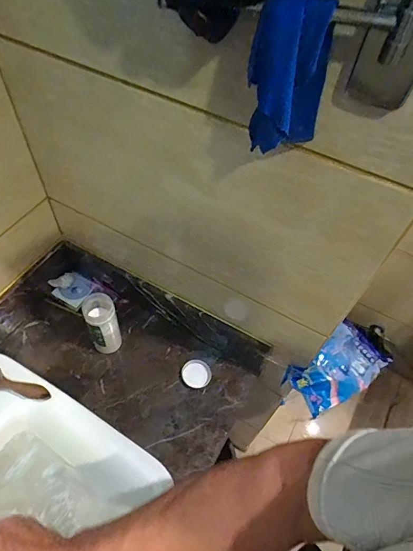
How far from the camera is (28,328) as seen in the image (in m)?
0.808

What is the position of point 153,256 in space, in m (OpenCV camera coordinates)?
(-0.100, -0.036, 0.713)

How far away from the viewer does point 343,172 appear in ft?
1.394

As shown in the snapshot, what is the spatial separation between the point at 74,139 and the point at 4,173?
153mm

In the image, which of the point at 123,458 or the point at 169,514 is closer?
the point at 169,514

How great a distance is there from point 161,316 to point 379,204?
1.708 ft

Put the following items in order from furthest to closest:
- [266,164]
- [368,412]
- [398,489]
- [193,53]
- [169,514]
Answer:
[368,412] > [266,164] > [193,53] > [169,514] > [398,489]

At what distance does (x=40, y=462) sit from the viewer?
60.4 centimetres

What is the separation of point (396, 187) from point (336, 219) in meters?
0.080

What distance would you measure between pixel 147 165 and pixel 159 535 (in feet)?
1.538

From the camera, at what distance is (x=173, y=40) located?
16.31 inches

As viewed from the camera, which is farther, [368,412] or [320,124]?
[368,412]

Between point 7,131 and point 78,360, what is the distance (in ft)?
1.469

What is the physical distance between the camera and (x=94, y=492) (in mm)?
586

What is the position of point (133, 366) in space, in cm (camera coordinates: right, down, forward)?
(-15.2, 18.7, 77.7)

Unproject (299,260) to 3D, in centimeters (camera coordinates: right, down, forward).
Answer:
(13.0, -2.1, 54.0)

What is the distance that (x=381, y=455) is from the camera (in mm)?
296

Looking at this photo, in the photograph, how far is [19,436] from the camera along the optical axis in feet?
2.037

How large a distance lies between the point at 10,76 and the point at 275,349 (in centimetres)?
62.8

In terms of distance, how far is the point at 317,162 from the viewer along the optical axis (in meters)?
0.431

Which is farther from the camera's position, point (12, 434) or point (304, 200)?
point (12, 434)

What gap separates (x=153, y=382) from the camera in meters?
0.762

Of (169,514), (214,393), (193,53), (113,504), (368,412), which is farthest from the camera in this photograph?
(368,412)
